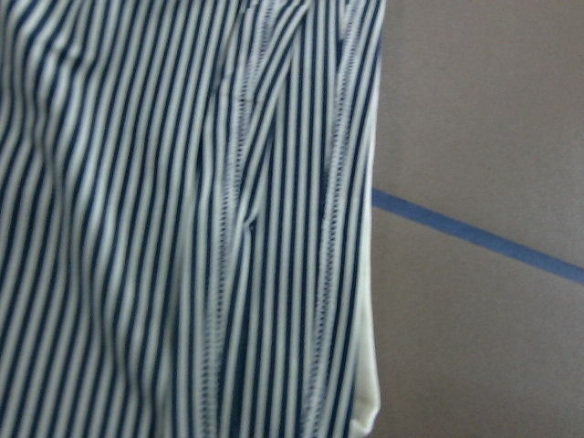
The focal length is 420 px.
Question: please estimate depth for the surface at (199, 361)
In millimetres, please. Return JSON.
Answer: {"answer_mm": 176}

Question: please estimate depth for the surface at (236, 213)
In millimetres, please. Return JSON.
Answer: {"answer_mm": 195}

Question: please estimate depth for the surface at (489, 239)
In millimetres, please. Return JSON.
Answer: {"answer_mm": 246}

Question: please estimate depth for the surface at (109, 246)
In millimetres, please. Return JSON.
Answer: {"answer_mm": 175}

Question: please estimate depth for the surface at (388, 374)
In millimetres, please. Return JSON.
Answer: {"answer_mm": 211}

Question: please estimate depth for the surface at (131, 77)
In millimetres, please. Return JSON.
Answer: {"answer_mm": 197}

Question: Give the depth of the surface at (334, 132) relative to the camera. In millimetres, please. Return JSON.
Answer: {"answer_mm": 213}

